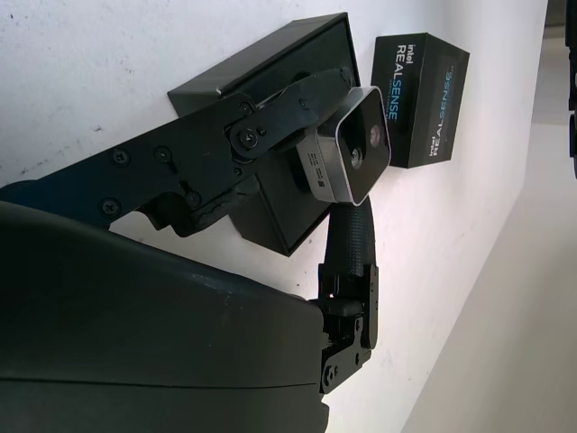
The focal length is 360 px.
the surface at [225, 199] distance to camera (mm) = 88
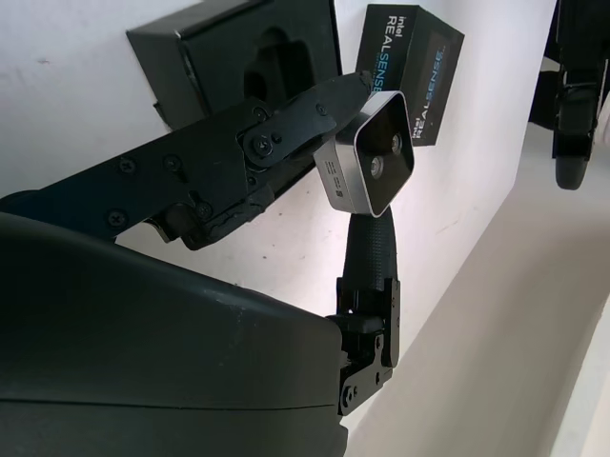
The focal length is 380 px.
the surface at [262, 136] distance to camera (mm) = 91
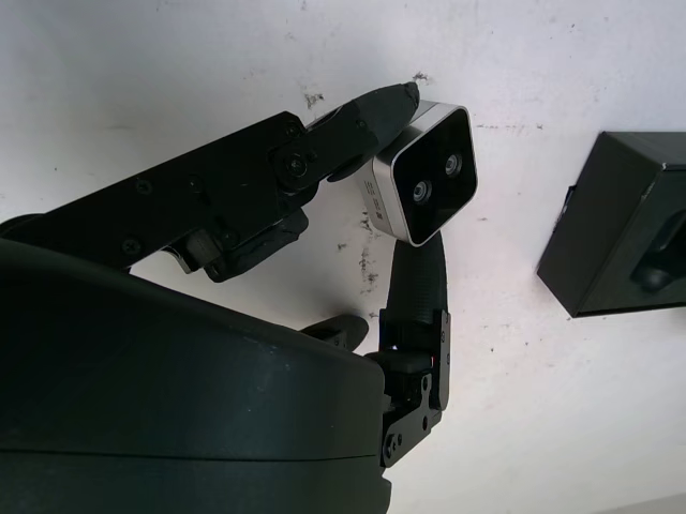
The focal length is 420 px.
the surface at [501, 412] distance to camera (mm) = 352
